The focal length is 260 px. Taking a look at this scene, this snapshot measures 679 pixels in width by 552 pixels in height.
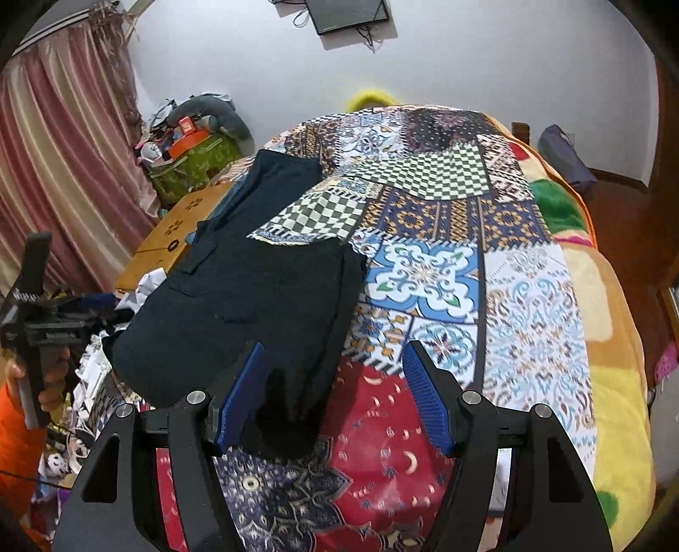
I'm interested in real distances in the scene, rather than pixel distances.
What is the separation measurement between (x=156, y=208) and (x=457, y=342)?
2.026 m

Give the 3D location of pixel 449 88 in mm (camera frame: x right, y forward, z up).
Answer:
(649, 1043, 1058)

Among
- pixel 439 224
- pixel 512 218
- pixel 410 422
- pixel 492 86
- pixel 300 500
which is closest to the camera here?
pixel 300 500

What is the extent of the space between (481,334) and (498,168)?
1.179 ft

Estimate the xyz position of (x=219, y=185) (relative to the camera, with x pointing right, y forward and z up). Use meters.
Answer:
(-0.436, 0.911, 0.375)

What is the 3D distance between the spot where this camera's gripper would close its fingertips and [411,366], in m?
0.041

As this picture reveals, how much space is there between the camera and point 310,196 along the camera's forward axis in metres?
0.438

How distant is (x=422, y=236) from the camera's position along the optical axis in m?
0.350

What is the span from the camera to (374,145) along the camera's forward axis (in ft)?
2.064

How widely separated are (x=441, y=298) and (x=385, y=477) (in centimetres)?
18.6

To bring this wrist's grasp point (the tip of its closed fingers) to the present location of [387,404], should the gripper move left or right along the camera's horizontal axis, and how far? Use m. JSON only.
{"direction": "right", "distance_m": 0.040}

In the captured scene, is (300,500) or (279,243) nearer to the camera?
(300,500)

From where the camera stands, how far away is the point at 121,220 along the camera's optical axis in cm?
130.2

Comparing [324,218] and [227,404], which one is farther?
[324,218]

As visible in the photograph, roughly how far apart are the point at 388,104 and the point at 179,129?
1333 millimetres

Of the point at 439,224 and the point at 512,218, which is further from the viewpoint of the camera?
the point at 439,224

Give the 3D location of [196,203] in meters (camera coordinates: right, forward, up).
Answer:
(-0.501, 0.858, 0.292)

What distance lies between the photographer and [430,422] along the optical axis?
7.3cm

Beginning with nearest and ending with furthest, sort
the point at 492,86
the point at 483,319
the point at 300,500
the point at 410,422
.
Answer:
1. the point at 300,500
2. the point at 410,422
3. the point at 483,319
4. the point at 492,86

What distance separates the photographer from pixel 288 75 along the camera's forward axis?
3.950 feet

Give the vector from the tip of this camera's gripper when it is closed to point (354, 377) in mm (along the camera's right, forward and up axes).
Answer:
(17, 66, -38)

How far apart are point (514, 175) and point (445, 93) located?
1.164 meters

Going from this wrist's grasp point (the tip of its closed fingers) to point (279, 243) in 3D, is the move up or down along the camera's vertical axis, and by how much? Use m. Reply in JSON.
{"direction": "up", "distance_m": 0.092}

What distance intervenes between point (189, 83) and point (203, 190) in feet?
4.014

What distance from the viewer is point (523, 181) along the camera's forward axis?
12.95 inches

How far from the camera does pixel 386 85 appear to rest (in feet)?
3.745

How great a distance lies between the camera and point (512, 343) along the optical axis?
0.605ft
